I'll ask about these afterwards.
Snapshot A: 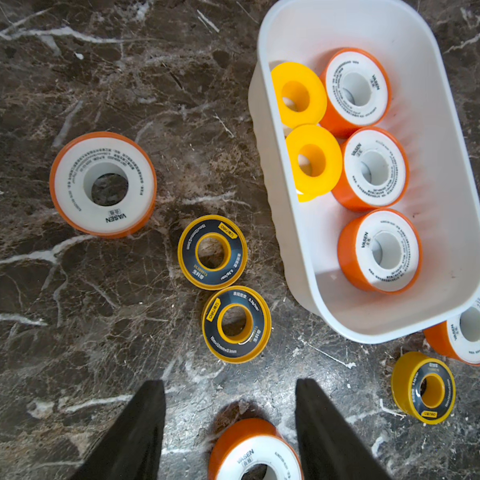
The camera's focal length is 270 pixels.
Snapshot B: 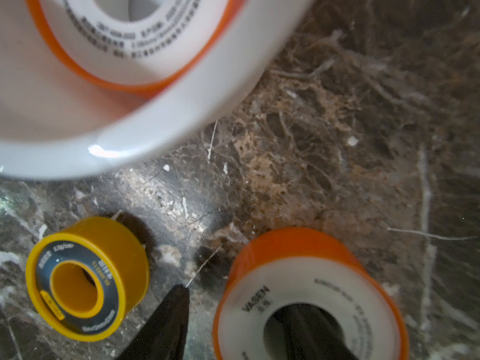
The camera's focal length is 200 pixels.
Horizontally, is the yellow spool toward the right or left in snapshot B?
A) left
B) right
A) left
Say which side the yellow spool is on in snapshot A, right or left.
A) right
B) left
A) right
